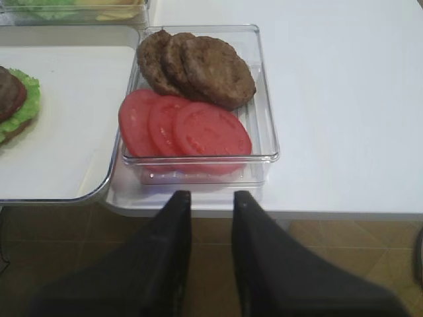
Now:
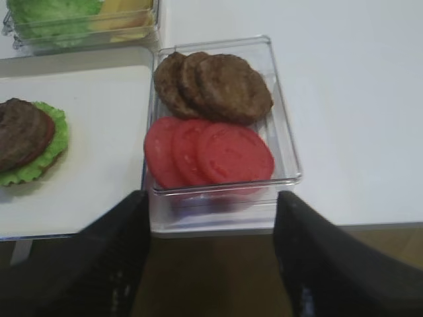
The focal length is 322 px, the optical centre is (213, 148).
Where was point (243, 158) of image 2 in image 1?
[221, 138]
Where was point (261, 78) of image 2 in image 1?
[246, 65]
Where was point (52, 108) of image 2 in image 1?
[26, 76]
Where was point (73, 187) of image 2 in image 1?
[39, 157]
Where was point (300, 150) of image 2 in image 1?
[279, 138]
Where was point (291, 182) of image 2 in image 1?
[267, 160]
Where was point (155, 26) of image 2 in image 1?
[145, 6]
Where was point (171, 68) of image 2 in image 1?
[156, 44]
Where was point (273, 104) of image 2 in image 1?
[256, 91]
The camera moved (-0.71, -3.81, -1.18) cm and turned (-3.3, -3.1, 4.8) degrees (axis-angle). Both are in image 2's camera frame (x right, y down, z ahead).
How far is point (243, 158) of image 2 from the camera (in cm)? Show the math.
Match in image 1: (221, 138)
Lens distortion: small
Corrected for the turn = (221, 138) rotated by (3.3, 3.1, -4.8) degrees = (237, 118)
Parallax in y = 118 - 158 = -40 px
Pixels from centre = 118 - 148 = -30 px
Depth = (focal length * move down - pixels from centre * move ahead) / parallax = (322 * (-3.81) - (-30) * (-1.18)) / (-40) = (-1226.82 - 35.4) / (-40) = -1262.22 / (-40) = 31.6 cm
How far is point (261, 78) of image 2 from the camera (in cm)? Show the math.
Match in image 1: (246, 65)
Lens distortion: small
Corrected for the turn = (246, 65) rotated by (3.3, 3.1, -4.8) degrees = (256, 41)
Parallax in y = 41 - 78 = -37 px
Pixels from centre = 41 - 148 = -107 px
Depth = (focal length * move down - pixels from centre * move ahead) / parallax = (322 * (-3.81) - (-107) * (-1.18)) / (-37) = (-1226.82 - 126.26) / (-37) = -1353.08 / (-37) = 36.6 cm
